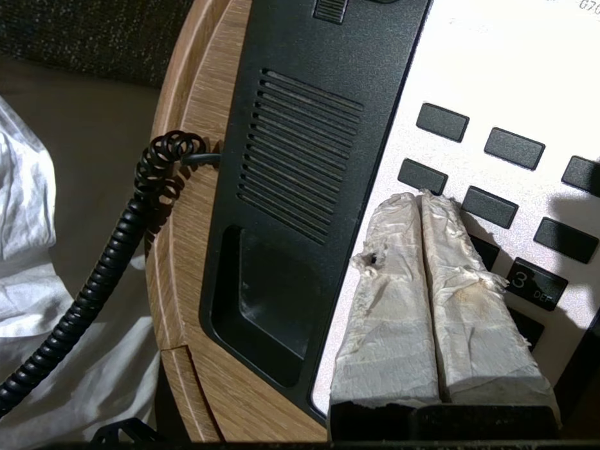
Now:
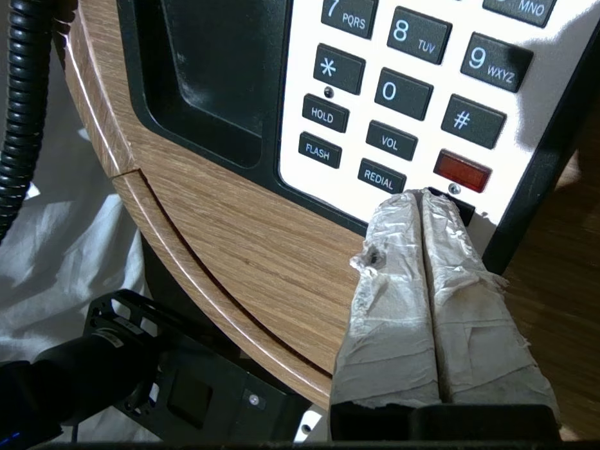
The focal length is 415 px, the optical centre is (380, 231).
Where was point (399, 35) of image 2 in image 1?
hidden
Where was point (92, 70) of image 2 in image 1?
[168, 261]
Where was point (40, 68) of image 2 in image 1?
[125, 258]
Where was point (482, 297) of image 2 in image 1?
on the gripper
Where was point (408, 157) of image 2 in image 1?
hidden
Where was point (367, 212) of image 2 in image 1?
hidden
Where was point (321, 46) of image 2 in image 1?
hidden
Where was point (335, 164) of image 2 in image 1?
hidden
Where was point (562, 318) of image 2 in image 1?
out of view
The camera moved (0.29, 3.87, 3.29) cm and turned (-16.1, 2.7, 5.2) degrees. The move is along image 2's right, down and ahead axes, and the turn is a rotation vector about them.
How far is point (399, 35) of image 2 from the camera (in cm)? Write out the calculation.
In image 1: hidden, so can't triangulate
Depth ≈ 10.0 cm
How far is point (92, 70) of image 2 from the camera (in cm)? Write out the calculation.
In image 1: (168, 261)
Lens distortion: small
Without the rotation = (168, 261) rotated by (16.1, -2.7, -5.2) degrees = (138, 164)
Disparity in y = 164 - 70 = 94 px
Pixels from centre = 164 - 231 = -67 px
Depth = (focal length * move down - pixels from centre * move ahead) / disparity = (415 * 3.87 - (-67) * 3.29) / 94 = (1606.05 - (-220.43)) / 94 = 1826.48 / 94 = 19.4 cm
